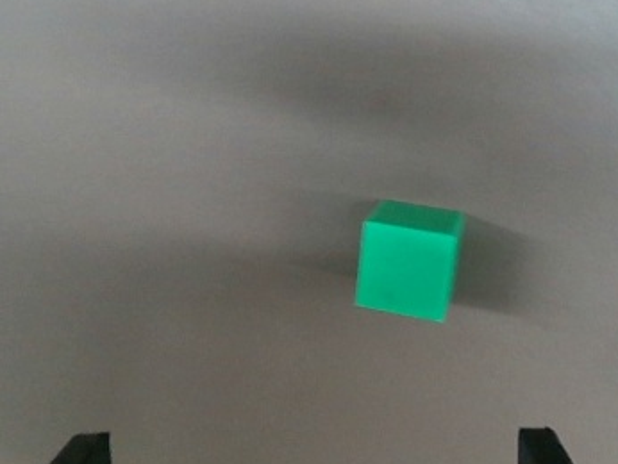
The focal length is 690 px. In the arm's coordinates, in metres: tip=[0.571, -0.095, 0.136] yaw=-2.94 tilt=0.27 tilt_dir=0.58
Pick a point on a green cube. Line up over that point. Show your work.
Green cube: pixel (411, 241)
Spot straight below the gripper: (400, 289)
Gap right in the image ≈ 0.005 m
Gap up in the image ≈ 0.018 m
Image right, in the arm's axes = (cos(yaw), sin(yaw)) = (cos(-2.94), sin(-2.94)) = (-0.980, -0.200)
Image up, in the arm's axes = (-sin(yaw), cos(yaw)) = (0.200, -0.980)
Move = gap right * image right + gap up * image up = 0.005 * (-0.980, -0.200) + 0.018 * (0.200, -0.980) = (-0.001, -0.019) m
New position = tip + move = (0.571, -0.095) + (-0.001, -0.019) = (0.570, -0.114) m
Length of the move = sqrt((-0.001)^2 + (-0.019)^2) = 0.019 m
Lined up before the move (within 0.02 m)? 0.019 < 0.02, so yes
